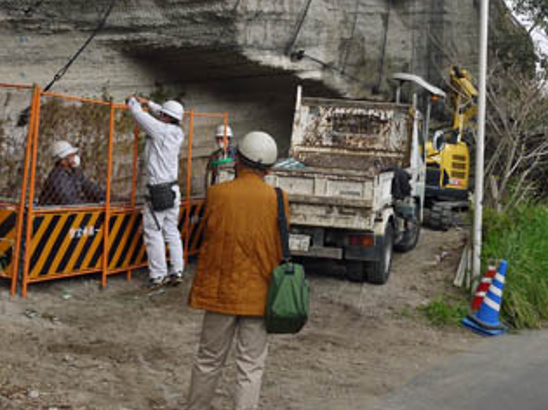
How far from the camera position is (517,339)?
9.86 meters

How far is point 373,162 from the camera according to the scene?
41.1 ft

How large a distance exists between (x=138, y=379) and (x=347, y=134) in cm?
713

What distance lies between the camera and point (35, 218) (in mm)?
9166

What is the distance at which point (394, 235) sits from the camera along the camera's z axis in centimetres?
1246

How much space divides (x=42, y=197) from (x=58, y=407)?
467 cm

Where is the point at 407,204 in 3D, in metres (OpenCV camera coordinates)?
(2.10, -0.01, 13.19)

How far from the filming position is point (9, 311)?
8.49 metres

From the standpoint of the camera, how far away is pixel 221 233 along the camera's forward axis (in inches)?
213

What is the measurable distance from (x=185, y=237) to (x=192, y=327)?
10.8 feet

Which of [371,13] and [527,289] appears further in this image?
[371,13]

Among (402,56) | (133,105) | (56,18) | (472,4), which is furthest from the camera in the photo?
(472,4)

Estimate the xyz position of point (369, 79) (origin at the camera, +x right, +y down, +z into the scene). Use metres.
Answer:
(1.87, -2.47, 16.47)

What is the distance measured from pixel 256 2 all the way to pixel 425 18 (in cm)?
648

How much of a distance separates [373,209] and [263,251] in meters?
5.58

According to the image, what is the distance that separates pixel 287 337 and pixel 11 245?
2.94 m

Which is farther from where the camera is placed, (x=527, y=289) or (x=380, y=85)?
(x=380, y=85)

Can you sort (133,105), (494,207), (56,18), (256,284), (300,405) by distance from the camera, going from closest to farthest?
(256,284) < (300,405) < (133,105) < (56,18) < (494,207)

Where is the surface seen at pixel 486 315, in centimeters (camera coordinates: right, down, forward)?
(259, 135, 1019)

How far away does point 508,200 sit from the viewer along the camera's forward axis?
15.6m

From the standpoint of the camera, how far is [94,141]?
42.8 ft

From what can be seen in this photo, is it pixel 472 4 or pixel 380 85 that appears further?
pixel 472 4

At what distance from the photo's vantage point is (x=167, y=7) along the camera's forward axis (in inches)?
468
